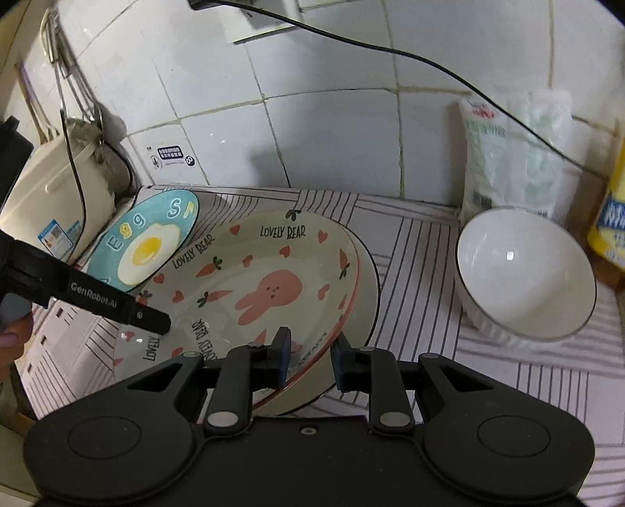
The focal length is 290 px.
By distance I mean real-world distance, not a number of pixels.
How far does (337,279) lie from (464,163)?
0.200m

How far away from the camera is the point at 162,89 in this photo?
310mm

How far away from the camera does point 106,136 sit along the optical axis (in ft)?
1.405

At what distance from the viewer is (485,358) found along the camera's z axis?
180 mm

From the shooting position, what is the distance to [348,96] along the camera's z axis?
251 millimetres

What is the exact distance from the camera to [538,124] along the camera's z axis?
0.520 ft

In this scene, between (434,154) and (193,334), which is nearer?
(193,334)

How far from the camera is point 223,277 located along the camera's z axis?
0.230 meters

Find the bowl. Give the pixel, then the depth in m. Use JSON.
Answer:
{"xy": [524, 273], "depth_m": 0.191}

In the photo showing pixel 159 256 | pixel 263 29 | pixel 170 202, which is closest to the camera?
pixel 263 29

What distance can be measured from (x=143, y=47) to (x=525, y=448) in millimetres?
482

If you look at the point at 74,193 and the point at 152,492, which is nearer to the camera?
the point at 152,492

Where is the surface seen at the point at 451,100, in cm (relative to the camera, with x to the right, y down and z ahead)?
(13.1, -15.5, 21.0)

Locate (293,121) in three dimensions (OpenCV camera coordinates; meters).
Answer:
(-0.018, -0.167, 0.297)

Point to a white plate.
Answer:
(367,289)

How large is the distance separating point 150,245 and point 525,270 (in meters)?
0.433

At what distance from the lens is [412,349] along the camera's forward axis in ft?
0.657

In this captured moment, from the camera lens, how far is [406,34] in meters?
0.178

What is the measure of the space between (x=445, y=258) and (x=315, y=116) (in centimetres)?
19.9
